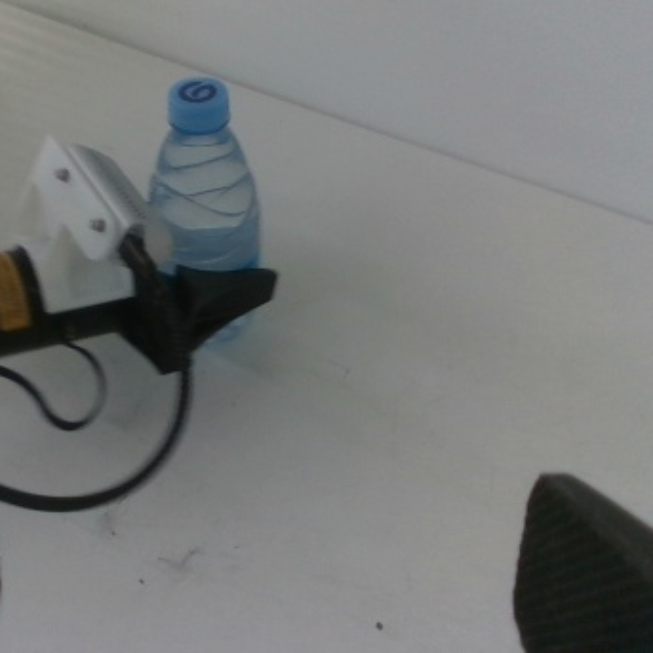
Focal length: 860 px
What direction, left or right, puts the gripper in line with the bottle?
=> Left.
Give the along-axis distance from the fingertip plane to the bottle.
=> 33.6 cm.
